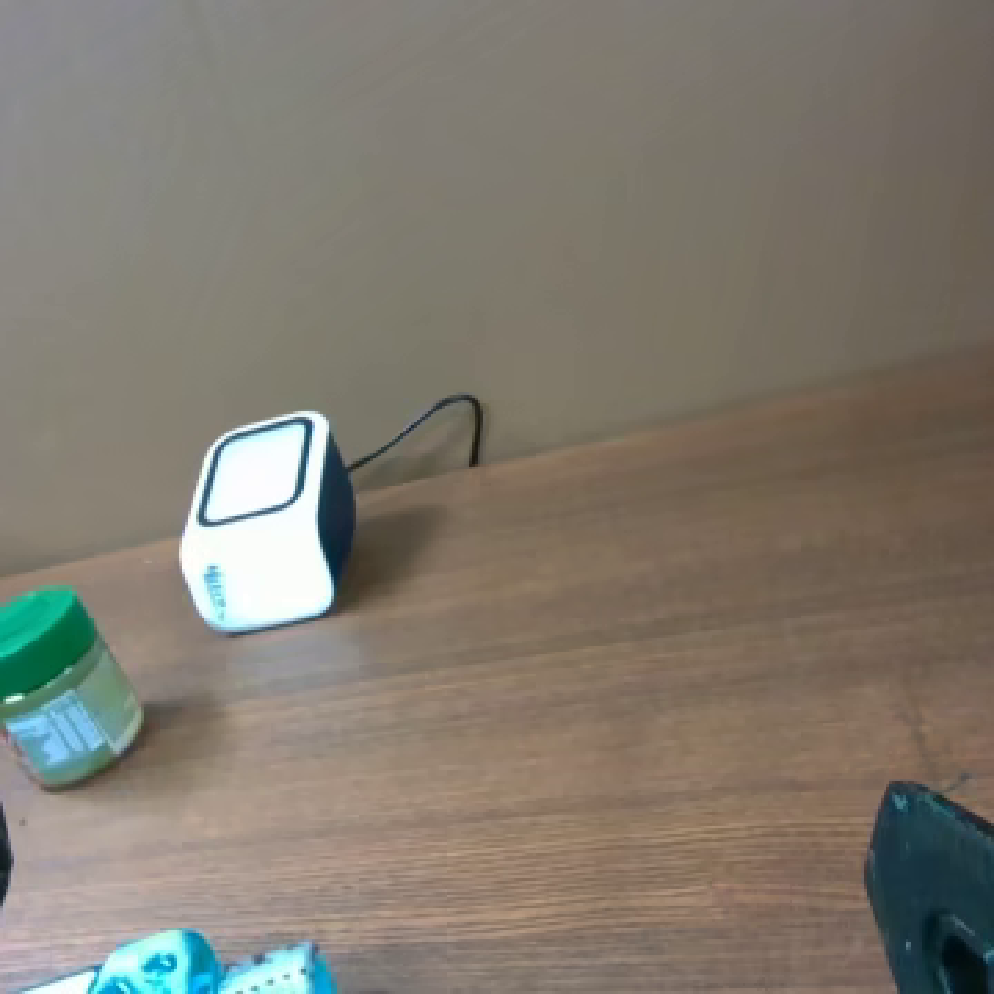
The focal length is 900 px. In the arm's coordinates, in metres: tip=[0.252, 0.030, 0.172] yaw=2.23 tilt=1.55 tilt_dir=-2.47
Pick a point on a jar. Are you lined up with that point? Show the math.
Jar: at (40, 672)
Going straight down, the gripper lands: below the image
Offset right in the image ~ -0.242 m
Offset up in the image ~ 0.276 m
Image right, in the arm's axes = (cos(yaw), sin(yaw)) = (cos(2.23), sin(2.23)) = (-0.612, 0.790)
Image up, in the arm's axes = (-sin(yaw), cos(yaw)) = (-0.790, -0.612)
Move = offset right * image right + offset up * image up = -0.242 * (-0.612, 0.790) + 0.276 * (-0.790, -0.612) = (-0.070, -0.360) m
Goal = tip + move = (0.252, 0.030) + (-0.070, -0.360) = (0.182, -0.330) m
Length of the move = sqrt((-0.070)**2 + (-0.360)**2) = 0.367 m
Lined up (within 0.02 m)? 0.367 >= 0.02, so no
